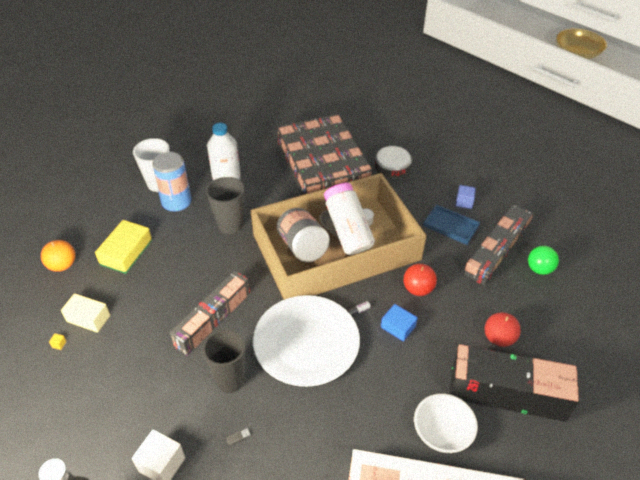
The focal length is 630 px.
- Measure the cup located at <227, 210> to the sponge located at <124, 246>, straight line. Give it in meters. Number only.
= 0.22
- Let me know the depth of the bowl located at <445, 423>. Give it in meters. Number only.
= 1.06
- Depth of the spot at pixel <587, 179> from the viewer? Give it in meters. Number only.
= 1.47
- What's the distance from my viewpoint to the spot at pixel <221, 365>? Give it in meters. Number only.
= 1.01
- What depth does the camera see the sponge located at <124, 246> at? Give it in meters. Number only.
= 1.27
